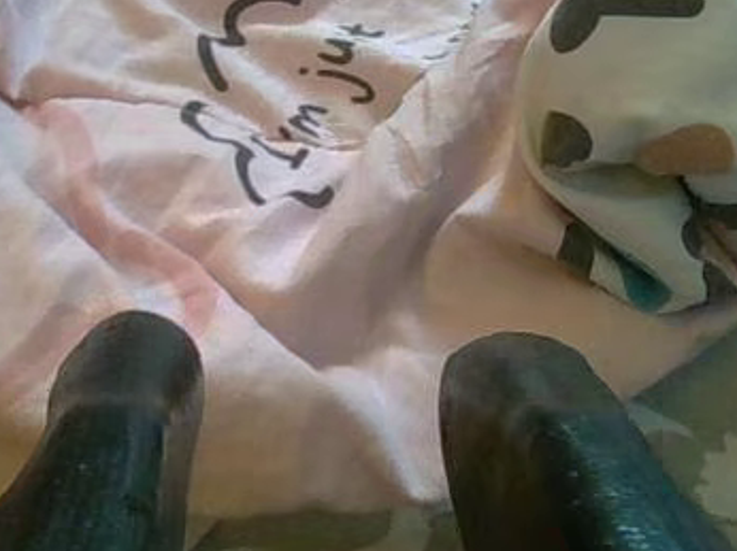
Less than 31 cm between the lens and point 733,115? yes
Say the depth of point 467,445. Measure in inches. 3.7 in
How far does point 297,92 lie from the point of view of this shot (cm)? 29.6 cm
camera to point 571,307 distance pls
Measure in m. 0.247 m
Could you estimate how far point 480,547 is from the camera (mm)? 91 mm
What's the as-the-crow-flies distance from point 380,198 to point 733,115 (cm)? 9.0 cm
